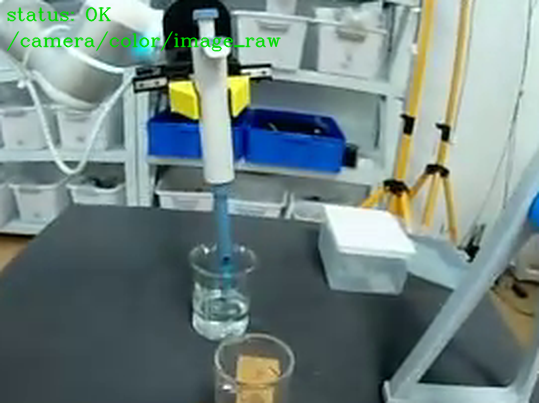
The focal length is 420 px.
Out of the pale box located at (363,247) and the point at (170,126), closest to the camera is the pale box located at (363,247).
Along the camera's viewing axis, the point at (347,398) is 34.7 centimetres out.
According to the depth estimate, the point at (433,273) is 54.1 centimetres from the camera.
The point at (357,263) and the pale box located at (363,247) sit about 2.2 centimetres from each other.
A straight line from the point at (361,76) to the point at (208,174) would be 153.8 centimetres long.
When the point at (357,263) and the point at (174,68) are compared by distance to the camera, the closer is the point at (174,68).
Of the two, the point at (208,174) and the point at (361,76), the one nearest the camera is the point at (208,174).
